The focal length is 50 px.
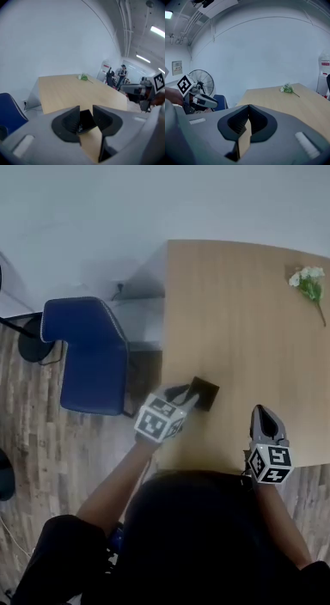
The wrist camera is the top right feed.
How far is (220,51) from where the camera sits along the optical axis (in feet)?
2.950

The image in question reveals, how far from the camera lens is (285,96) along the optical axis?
0.471 metres

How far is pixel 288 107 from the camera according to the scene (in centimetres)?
32.2

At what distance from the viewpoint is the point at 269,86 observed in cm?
82.6

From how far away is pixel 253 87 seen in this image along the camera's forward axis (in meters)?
0.911

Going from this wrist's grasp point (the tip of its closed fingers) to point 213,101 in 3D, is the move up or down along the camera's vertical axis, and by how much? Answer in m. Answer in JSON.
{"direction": "down", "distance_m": 0.033}

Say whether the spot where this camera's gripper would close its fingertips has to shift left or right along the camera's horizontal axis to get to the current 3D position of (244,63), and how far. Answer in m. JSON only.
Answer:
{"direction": "left", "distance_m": 0.052}

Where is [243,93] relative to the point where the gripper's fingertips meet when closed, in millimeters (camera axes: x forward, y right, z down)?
(899, -81, 176)

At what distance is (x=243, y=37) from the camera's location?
2.321 feet

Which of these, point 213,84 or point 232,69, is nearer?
point 232,69

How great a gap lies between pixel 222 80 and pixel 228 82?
0.161m

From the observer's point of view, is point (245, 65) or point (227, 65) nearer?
point (245, 65)

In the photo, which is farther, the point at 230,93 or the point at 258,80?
the point at 230,93

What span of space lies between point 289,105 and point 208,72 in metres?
1.733

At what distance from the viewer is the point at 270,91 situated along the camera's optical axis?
2.179 feet

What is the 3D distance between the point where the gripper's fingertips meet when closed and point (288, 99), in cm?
54.5

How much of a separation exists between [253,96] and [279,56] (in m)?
0.756

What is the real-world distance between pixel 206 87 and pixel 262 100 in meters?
1.772

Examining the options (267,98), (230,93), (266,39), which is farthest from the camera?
(230,93)

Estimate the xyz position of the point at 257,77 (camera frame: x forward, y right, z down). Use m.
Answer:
(0.846, 0.173, -0.088)

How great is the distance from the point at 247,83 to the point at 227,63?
0.583 metres

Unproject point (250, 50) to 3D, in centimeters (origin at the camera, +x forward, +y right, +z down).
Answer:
(75.2, 4.5, -55.6)

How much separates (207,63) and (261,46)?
1.409 metres

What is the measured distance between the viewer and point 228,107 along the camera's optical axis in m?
1.265

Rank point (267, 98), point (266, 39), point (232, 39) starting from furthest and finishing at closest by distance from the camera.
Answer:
point (232, 39), point (266, 39), point (267, 98)

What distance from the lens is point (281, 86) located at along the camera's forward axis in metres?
0.732

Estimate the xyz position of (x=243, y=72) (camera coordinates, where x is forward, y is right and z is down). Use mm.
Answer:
(891, -81, -188)
